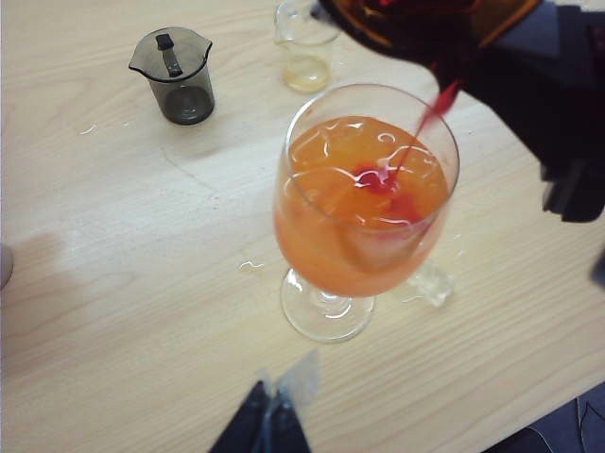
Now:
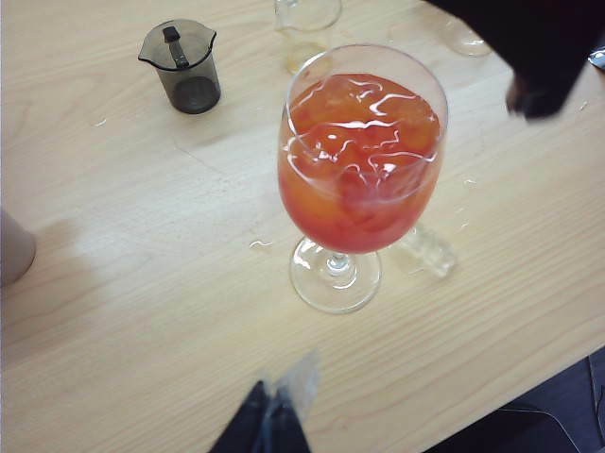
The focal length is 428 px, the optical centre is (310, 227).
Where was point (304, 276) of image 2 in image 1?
[295, 301]
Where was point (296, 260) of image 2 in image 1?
[287, 285]
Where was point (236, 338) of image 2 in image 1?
[222, 366]
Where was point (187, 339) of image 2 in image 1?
[170, 366]
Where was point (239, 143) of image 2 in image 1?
[232, 158]
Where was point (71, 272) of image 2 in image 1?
[50, 290]
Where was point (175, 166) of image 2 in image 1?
[164, 180]
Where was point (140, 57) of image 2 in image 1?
[130, 65]
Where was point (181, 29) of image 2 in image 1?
[175, 37]
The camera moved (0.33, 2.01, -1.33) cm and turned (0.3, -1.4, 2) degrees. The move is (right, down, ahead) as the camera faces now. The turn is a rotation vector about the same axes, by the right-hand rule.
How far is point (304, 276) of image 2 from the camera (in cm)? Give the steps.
In image 1: (295, 301)
Lens distortion: small
Without the rotation = (295, 301) rotated by (-0.3, 1.4, -2) degrees = (308, 304)
Shift in y = 304 - 276 = 28 px
Pixels from centre = 304 - 227 = 77 px
Depth = (focal length * move down - pixels from centre * move ahead) / shift = (428 * 2.01 - 77 * (-1.33)) / 28 = (860.28 - (-102.41)) / 28 = 962.69 / 28 = 34.4 cm
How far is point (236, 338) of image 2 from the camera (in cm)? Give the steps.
In image 1: (222, 366)
Lens distortion: small
Without the rotation = (222, 366) rotated by (-0.3, 1.4, -2) degrees = (238, 371)
Shift in y = 371 - 338 = 33 px
Pixels from centre = 371 - 227 = 144 px
Depth = (focal length * move down - pixels from centre * move ahead) / shift = (428 * 2.01 - 144 * (-1.33)) / 33 = (860.28 - (-191.52)) / 33 = 1051.8 / 33 = 31.9 cm
